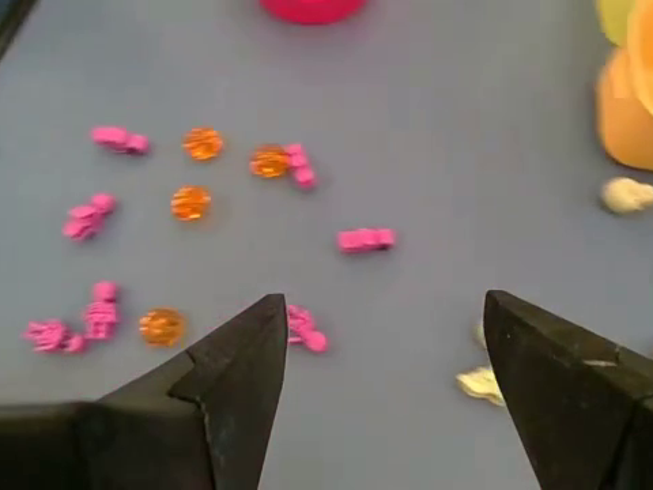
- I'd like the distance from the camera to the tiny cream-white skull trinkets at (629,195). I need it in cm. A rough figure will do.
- About 27 centimetres.
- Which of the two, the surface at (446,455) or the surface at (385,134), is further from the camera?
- The farther one is the surface at (385,134).
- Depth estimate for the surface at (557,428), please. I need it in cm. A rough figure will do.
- About 8 centimetres from the camera.
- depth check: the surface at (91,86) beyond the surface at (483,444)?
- Yes
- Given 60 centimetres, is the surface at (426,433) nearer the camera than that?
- Yes
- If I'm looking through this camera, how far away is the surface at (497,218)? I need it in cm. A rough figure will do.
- 29 centimetres, roughly.
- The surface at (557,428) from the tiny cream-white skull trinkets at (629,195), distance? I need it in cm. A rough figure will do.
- Roughly 26 centimetres in a straight line.
